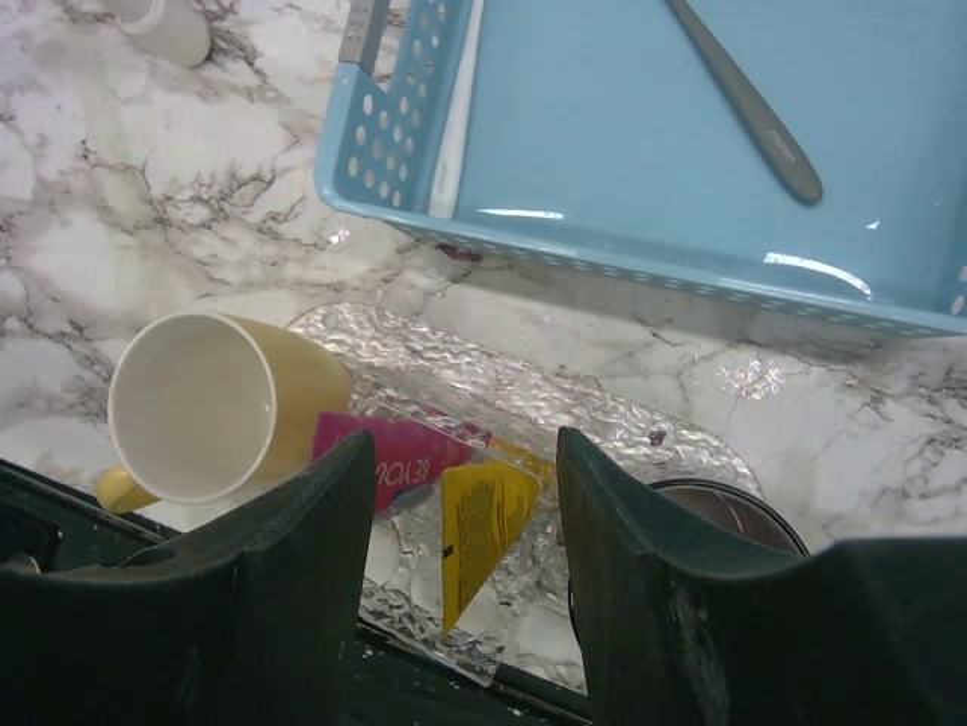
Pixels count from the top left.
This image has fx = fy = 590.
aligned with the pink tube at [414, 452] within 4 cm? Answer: nope
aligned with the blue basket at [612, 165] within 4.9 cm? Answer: nope
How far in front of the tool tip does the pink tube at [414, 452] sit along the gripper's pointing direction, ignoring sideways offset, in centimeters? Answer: 4.5 cm
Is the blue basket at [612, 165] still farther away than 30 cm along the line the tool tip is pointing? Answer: nope
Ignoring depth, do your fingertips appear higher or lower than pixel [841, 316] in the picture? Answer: lower
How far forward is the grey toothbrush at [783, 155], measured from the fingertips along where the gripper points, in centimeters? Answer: 17.9 cm
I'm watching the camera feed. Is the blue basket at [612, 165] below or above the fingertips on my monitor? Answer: above
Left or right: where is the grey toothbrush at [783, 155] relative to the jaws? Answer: right
